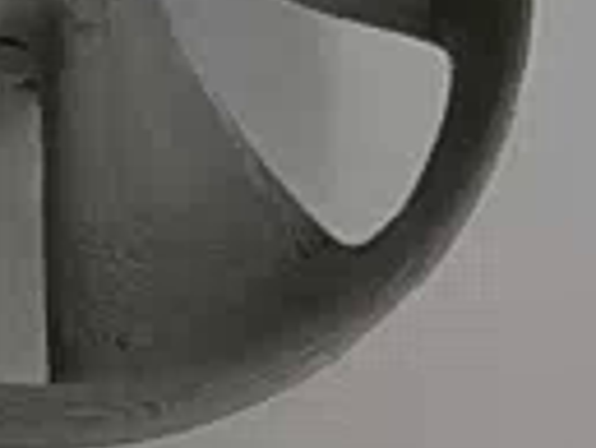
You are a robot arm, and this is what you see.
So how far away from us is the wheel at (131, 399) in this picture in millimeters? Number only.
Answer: 230
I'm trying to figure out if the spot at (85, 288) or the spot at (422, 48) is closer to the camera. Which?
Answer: spot at (85, 288)
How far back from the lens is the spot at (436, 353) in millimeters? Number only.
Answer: 365
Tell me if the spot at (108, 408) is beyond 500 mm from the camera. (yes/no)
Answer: no
